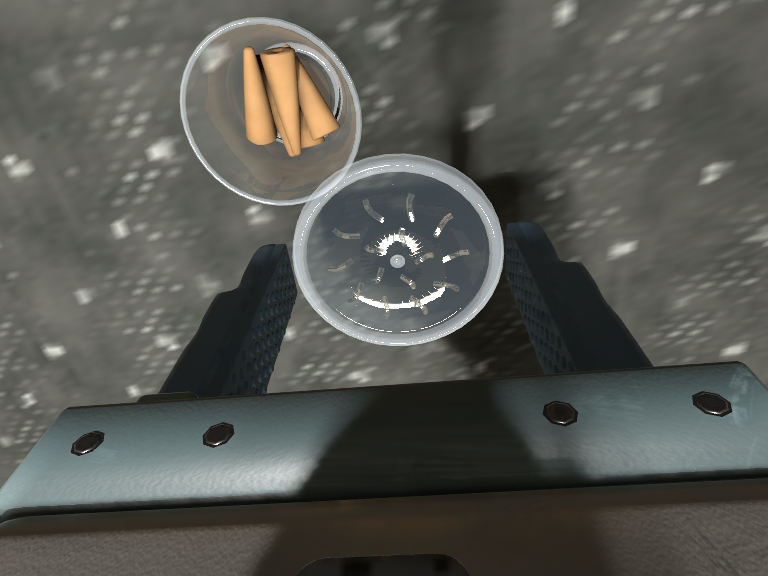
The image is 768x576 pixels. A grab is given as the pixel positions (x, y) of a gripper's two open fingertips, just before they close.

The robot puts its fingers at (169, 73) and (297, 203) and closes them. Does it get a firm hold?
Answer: No

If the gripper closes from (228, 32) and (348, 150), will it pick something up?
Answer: Yes

